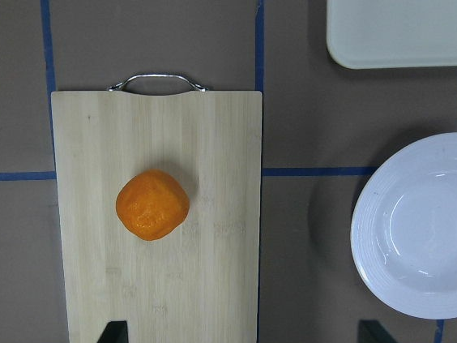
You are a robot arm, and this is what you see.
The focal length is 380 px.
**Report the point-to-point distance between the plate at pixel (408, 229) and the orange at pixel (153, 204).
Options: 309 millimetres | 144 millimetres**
309 millimetres

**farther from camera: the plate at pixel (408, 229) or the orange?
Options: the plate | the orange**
the plate

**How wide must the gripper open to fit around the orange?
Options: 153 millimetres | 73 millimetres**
73 millimetres

